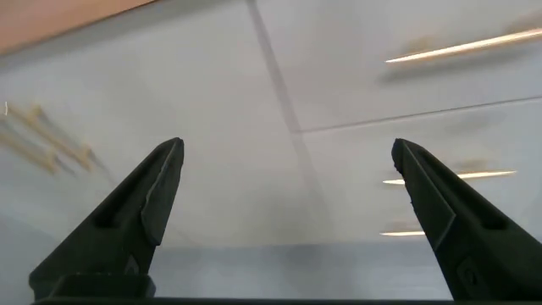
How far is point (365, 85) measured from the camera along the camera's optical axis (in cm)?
34.1

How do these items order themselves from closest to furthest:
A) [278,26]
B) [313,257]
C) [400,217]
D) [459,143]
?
[278,26] → [459,143] → [400,217] → [313,257]

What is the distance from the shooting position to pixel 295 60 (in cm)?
32.0

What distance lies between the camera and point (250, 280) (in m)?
0.846

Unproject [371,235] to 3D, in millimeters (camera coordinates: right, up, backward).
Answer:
(240, -202, -659)

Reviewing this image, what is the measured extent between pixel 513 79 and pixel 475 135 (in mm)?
95

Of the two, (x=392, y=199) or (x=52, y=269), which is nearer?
(x=52, y=269)

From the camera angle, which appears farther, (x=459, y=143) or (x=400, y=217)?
(x=400, y=217)

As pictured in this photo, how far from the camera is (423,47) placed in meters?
0.299

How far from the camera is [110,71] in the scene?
1.115 ft

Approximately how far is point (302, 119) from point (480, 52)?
214 millimetres

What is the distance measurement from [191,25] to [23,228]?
2.666 feet

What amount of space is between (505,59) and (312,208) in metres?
0.392

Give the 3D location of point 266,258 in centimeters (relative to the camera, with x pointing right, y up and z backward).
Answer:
(-1.4, -33.8, -87.1)

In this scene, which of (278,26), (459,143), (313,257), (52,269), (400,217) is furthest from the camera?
(313,257)

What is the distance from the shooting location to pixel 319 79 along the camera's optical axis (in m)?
0.338

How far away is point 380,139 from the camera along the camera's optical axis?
16.16 inches

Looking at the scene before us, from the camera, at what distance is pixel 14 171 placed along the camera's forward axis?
541mm

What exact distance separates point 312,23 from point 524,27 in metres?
0.213

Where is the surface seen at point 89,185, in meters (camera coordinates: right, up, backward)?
(-0.373, -0.071, -0.566)

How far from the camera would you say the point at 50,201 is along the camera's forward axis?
635mm

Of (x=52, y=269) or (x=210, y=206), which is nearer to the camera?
(x=52, y=269)

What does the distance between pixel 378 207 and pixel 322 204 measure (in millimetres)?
114
